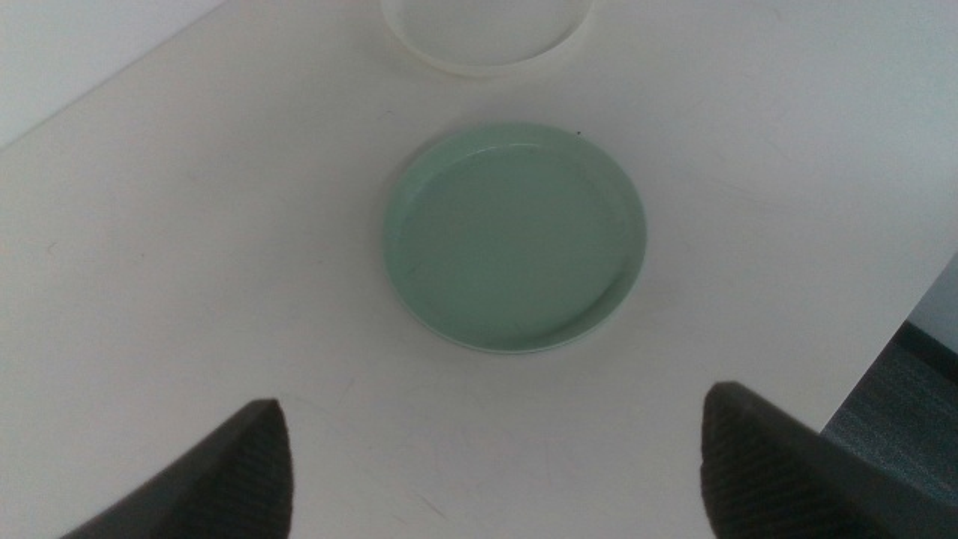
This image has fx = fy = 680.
claw tip to the green bowl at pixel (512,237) distance (cm) = 39.0
